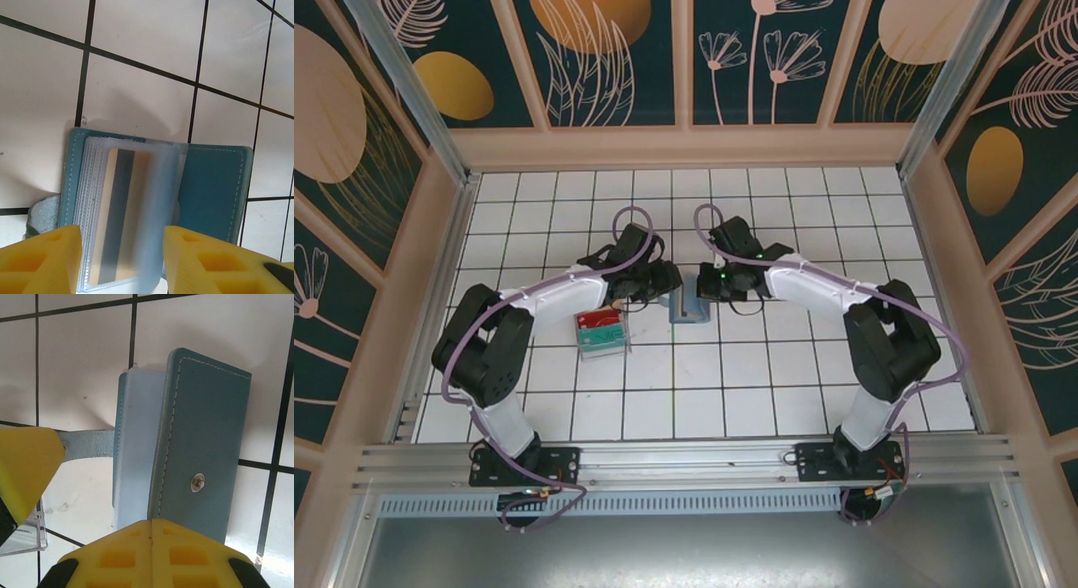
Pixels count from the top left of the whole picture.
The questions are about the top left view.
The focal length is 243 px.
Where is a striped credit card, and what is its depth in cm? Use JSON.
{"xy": [119, 214], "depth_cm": 12.9}
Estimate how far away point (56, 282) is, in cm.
6.3
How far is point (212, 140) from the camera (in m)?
0.217
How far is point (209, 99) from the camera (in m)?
0.210
